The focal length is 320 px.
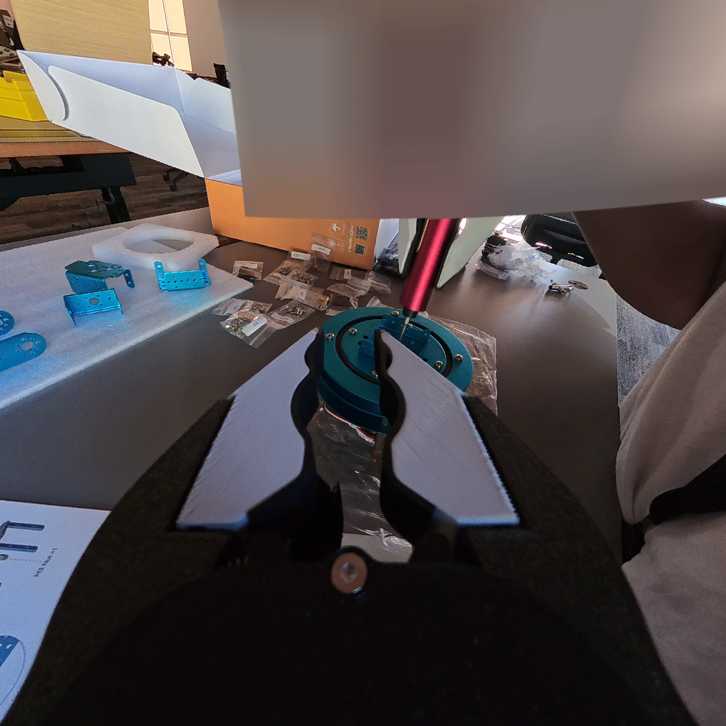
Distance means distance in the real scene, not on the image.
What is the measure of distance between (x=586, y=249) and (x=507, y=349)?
2136 mm

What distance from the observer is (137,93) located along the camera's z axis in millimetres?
639

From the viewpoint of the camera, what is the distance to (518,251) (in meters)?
0.598

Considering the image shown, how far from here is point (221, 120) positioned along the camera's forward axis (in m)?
0.739

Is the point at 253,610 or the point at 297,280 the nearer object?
the point at 253,610

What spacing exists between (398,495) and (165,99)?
0.980 metres

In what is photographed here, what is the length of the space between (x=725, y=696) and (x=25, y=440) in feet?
1.358

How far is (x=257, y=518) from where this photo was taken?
0.207 ft

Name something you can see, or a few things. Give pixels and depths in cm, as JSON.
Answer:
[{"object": "teal disc", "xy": [448, 366], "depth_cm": 24.4}]

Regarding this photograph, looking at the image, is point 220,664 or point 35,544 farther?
point 35,544

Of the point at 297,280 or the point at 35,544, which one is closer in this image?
the point at 35,544

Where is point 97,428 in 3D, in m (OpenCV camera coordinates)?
(-0.202, 0.050, 0.240)

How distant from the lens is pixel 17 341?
0.861 ft

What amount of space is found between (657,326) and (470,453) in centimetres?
299.5

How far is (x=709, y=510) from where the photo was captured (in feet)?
0.615

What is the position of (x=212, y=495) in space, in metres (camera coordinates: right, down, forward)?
(-0.032, 0.027, 0.066)

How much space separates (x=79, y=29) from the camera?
0.842 m

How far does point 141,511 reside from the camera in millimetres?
63
